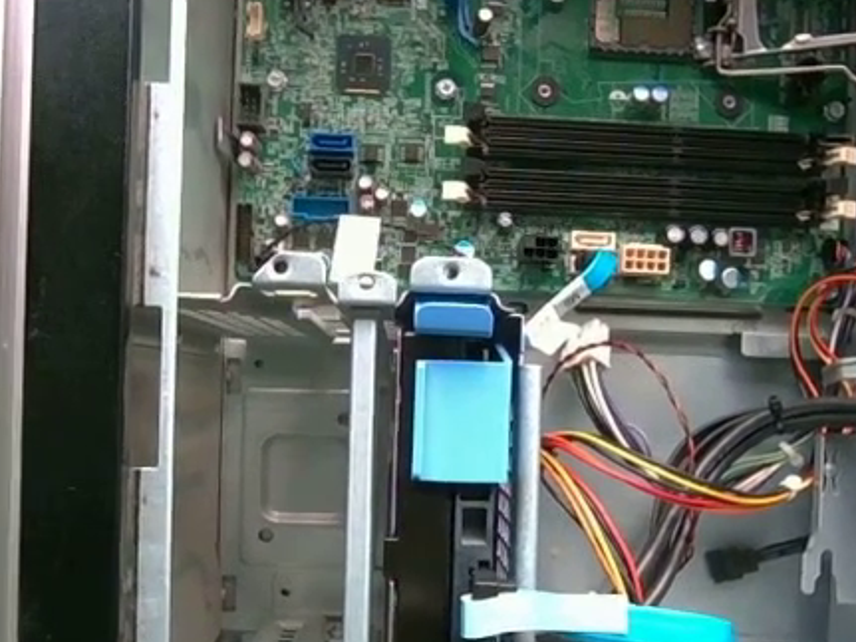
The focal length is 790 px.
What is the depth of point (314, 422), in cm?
32.3
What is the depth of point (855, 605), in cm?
30.7
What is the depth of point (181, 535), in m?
0.254
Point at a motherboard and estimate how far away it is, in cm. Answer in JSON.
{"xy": [481, 80], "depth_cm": 31.0}
